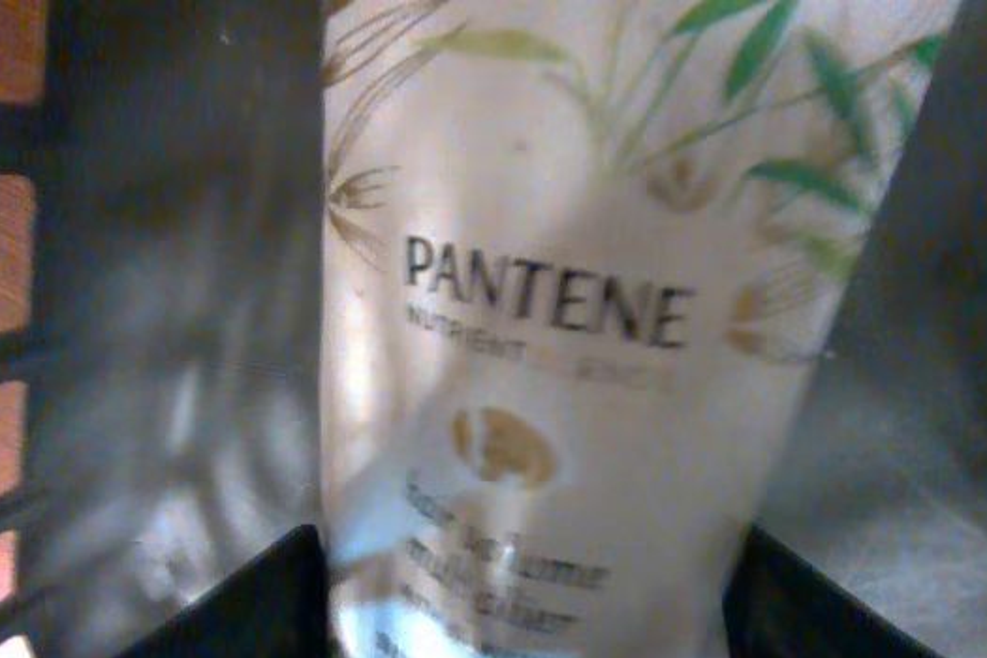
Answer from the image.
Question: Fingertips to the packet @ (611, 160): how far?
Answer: 6.3 cm

